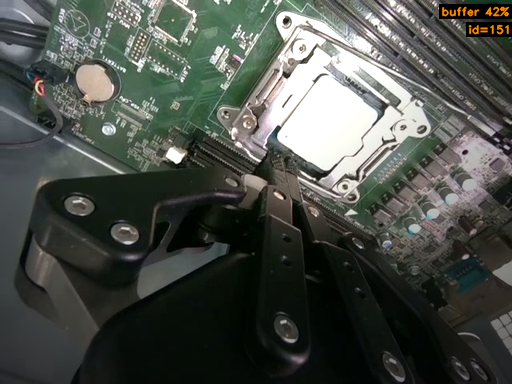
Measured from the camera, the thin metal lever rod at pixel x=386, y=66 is 158 mm away.
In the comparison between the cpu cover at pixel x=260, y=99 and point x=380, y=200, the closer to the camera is the cpu cover at pixel x=260, y=99.
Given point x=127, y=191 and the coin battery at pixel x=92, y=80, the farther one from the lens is the coin battery at pixel x=92, y=80.
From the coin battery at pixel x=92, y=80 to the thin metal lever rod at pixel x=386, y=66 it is 151 mm.
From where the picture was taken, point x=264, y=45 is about 156 mm away.
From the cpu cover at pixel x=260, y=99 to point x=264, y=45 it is 26 mm.
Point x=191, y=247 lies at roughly 105 mm from the camera.
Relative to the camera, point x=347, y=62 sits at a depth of 156 mm.
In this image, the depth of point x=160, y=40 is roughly 158 mm.
